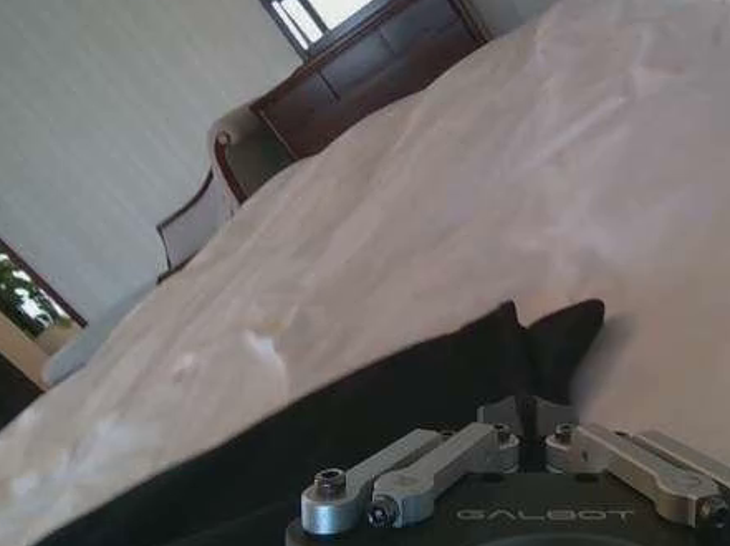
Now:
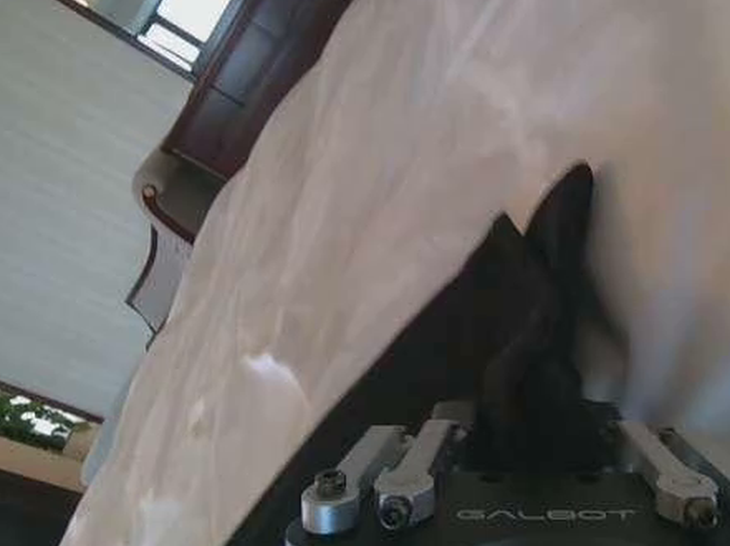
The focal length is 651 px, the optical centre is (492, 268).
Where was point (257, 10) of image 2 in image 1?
[386, 22]
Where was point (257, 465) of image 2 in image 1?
[219, 434]
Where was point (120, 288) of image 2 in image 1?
[157, 213]
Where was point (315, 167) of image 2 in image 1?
[379, 189]
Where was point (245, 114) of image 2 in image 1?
[337, 108]
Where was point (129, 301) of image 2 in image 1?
[160, 228]
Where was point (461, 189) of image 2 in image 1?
[495, 271]
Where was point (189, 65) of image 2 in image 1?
[307, 43]
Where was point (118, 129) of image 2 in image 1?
[220, 74]
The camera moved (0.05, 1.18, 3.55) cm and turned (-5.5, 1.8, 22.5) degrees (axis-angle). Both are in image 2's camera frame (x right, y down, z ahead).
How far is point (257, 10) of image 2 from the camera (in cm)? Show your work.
Same point in image 1: (386, 22)
Lens distortion: small
With the camera's turn undone = (386, 22) rotated by (5.5, -1.8, -22.5) degrees = (258, 14)
Shift in y = 14 - 10 = 4 px, too small to triangulate
Depth ≈ 281.2 cm
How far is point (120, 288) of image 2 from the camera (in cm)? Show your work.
Same point in image 1: (157, 213)
Lens distortion: small
With the camera's turn undone = (157, 213) rotated by (5.5, -1.8, -22.5) degrees = (122, 289)
Shift in x = 122 - 120 = 2 px, too small to triangulate
Depth ≈ 377.3 cm
